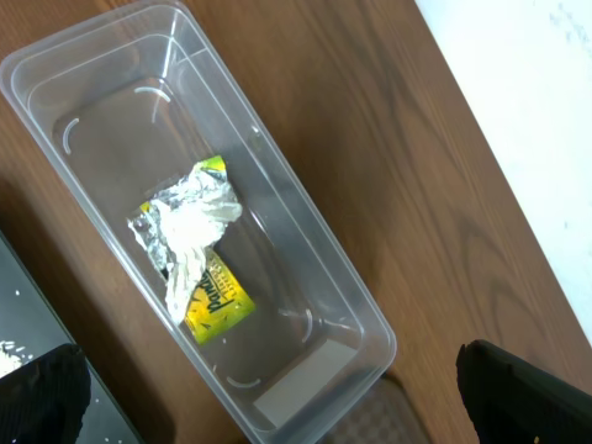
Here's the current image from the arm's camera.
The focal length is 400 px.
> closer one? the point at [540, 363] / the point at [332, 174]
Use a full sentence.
Of the point at [332, 174] and the point at [540, 363], the one nearer the lens is the point at [332, 174].
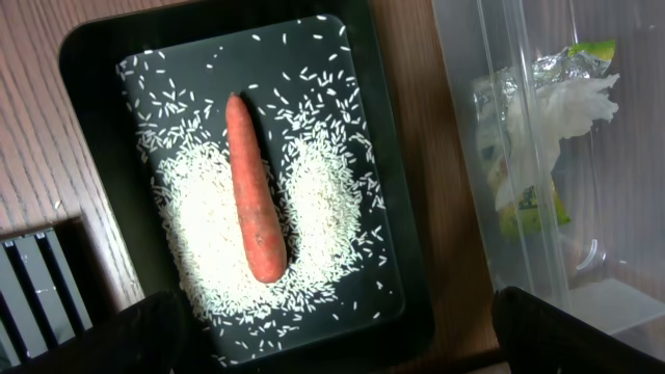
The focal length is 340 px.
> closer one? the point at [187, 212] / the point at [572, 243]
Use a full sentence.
Of the point at [572, 243] and the point at [187, 212], the one nearer the lens is the point at [187, 212].
